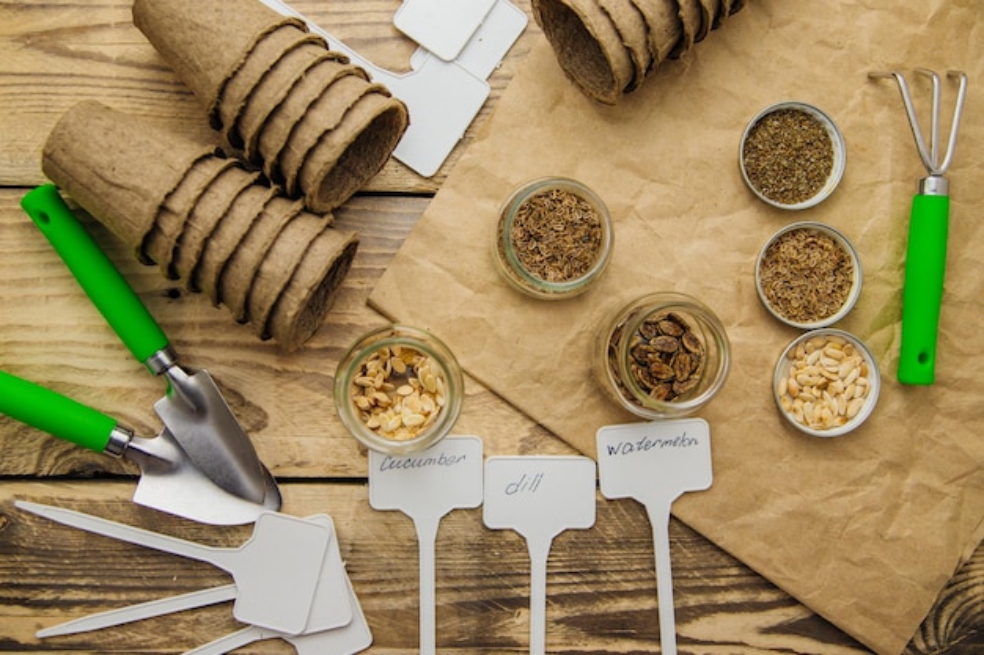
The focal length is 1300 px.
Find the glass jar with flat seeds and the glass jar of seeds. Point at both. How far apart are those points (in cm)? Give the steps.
Glass jar with flat seeds: pixel (398, 390), depth ≈ 68.6 cm
Glass jar of seeds: pixel (662, 355), depth ≈ 68.0 cm
Offset across the image ≈ 14.0 cm
Depth offset = 68.6 - 68.0 = 0.6 cm
Distance = √(offset across the image² + depth offset²) = √(14.0² + 0.6²) = 14.0 cm
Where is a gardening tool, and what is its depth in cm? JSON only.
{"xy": [156, 354], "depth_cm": 67.4}
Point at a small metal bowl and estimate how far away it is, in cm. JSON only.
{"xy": [827, 388], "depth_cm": 70.0}
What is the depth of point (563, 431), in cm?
69.8
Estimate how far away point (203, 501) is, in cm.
69.0
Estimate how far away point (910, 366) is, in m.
0.689
